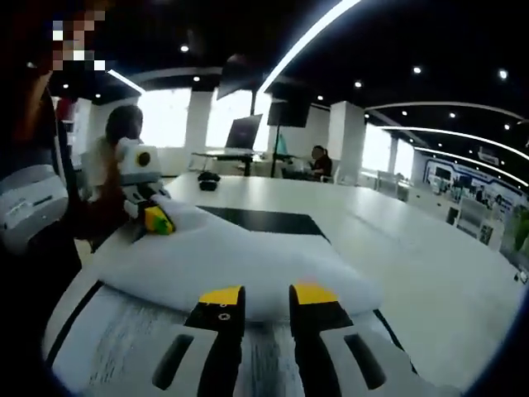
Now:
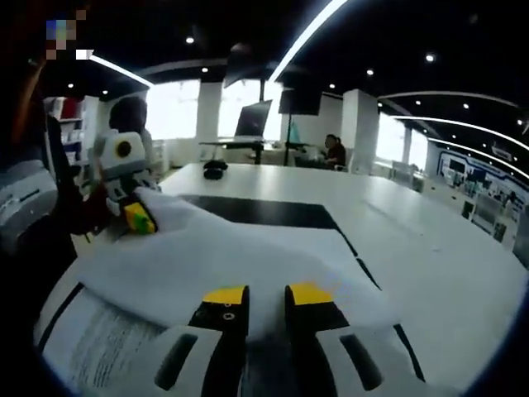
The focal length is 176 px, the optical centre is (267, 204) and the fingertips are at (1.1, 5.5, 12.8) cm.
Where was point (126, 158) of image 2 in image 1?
[145, 167]
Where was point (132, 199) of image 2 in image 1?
[151, 203]
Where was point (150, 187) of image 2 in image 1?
[165, 195]
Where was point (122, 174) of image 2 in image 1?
[140, 182]
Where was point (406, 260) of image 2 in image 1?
[387, 261]
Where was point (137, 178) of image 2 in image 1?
[153, 187]
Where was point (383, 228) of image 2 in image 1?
[366, 235]
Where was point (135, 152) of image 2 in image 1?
[154, 163]
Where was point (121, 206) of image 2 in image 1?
[140, 208]
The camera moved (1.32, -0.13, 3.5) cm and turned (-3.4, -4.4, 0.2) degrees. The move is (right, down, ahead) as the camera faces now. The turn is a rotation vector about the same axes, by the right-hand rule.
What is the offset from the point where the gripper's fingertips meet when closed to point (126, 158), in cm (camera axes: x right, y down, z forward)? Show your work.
Match in image 1: (145, 167)
Lens distortion: too large to triangulate
Depth ≈ 18.6 cm
Right of the camera ≈ -20.5 cm
Down from the camera ≈ -6.7 cm
Offset = (right, down, depth) - fingertips = (-20.5, -6.7, 18.6) - (1.1, 5.5, 12.8) = (-21.6, -12.2, 5.8) cm
Would the fingertips close on that exact spot? no
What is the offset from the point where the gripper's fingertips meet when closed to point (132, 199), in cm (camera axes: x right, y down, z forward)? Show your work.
Match in image 1: (151, 203)
Lens distortion: too large to triangulate
Depth ≈ 17.2 cm
Right of the camera ≈ -16.9 cm
Down from the camera ≈ -0.6 cm
Offset = (right, down, depth) - fingertips = (-16.9, -0.6, 17.2) - (1.1, 5.5, 12.8) = (-18.0, -6.1, 4.4) cm
Would the fingertips close on that exact spot? no
